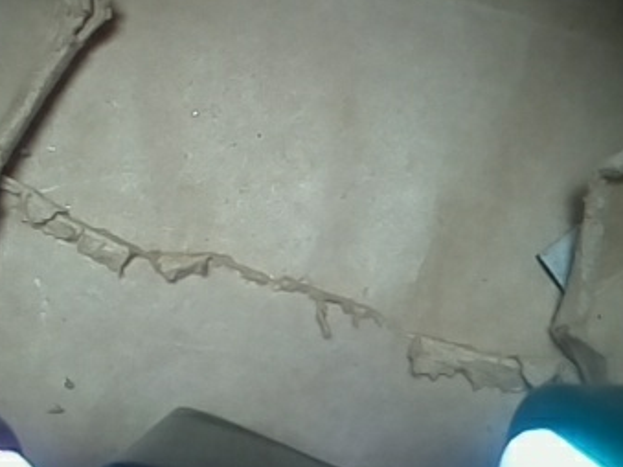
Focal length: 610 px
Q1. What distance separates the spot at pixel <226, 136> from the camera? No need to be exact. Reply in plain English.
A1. Approximately 110 millimetres.

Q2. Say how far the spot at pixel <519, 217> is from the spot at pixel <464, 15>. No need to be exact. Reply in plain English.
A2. About 39 millimetres.

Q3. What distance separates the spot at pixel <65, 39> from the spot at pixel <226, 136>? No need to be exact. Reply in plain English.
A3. It's about 34 millimetres.

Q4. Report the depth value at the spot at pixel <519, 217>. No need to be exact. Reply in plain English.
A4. Close to 113 millimetres.

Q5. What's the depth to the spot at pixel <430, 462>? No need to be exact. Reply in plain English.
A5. Depth: 105 millimetres.

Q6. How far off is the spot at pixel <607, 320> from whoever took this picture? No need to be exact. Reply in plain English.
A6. Close to 110 millimetres.

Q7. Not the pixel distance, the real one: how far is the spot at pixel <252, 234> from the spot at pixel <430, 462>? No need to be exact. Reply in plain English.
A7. Just about 49 millimetres.

